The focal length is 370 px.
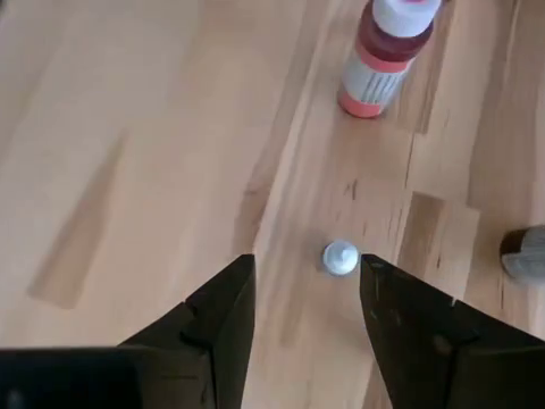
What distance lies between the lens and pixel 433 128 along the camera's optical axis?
0.795 feet

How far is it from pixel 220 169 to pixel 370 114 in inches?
4.06

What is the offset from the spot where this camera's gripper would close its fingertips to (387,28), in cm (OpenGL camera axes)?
(4.0, 9.8, -5.5)

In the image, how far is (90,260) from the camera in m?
0.229

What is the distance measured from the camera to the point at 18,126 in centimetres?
24.8

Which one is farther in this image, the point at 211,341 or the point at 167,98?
the point at 167,98

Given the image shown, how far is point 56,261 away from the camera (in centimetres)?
22.9

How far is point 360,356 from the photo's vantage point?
21.7 cm

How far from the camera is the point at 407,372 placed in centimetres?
7.5

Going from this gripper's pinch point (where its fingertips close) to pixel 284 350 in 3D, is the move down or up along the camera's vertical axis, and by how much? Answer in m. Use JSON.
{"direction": "down", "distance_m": 0.068}

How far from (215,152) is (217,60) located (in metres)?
0.067

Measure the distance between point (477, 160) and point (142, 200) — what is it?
21.9cm

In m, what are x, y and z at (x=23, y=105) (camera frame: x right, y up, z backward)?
(-0.170, 0.068, -0.251)

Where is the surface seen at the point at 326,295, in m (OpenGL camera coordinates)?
(0.033, -0.056, -0.223)

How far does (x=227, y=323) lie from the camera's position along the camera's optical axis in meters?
0.069

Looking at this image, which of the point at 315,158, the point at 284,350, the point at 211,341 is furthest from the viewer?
the point at 315,158

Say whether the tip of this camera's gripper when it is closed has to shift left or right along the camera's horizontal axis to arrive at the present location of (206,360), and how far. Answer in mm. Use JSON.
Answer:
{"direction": "left", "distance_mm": 22}

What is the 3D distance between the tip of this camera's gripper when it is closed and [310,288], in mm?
120

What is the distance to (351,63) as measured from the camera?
0.678 feet

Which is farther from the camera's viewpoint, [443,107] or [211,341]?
[443,107]

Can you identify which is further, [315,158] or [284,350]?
[315,158]

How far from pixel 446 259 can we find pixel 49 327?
246 millimetres

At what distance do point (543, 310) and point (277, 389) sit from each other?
16.7cm

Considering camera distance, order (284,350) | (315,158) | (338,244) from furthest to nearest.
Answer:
(315,158) > (284,350) > (338,244)

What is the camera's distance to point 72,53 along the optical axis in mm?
258

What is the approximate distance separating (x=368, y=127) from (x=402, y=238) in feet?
0.247

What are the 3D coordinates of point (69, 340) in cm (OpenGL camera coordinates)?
(-12.2, -8.1, -22.0)
